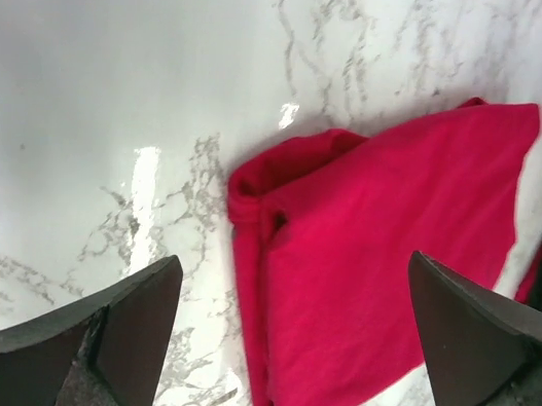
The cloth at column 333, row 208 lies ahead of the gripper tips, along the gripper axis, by 55 mm.
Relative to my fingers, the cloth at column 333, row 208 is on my right.
